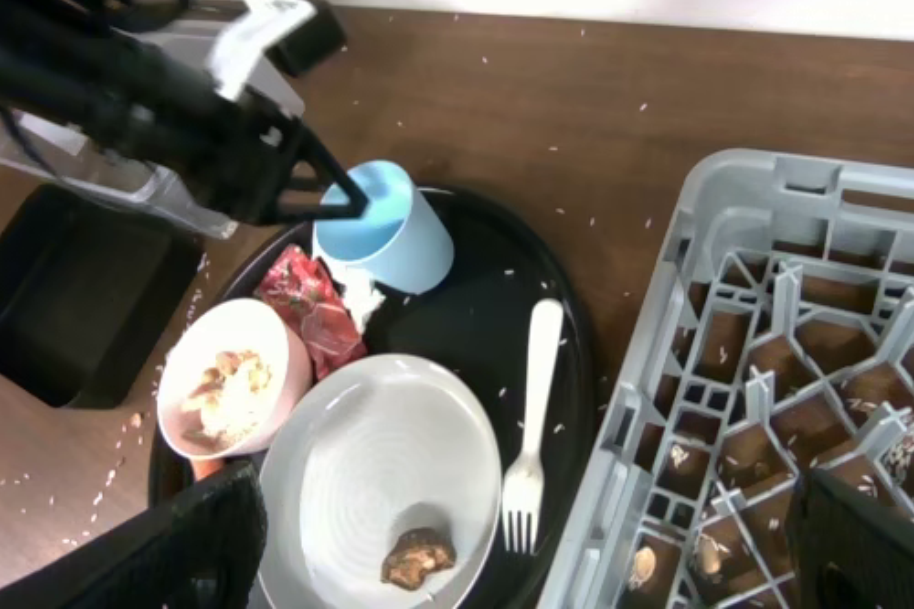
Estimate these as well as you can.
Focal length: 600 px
The side of the gripper that the red snack wrapper at pixel 297,289 is on is the left.
In the pointing direction, the distance still to close between the jaws and the plate at pixel 382,469 is 24.4 cm.
The camera sees the red snack wrapper at pixel 297,289 at a depth of 49.3 cm.
The blue cup at pixel 395,242 is located 30.4 cm from the end effector's fingertips.
The remaining forward travel before the fingers are even with the white fork at pixel 525,472 is 20.7 cm.
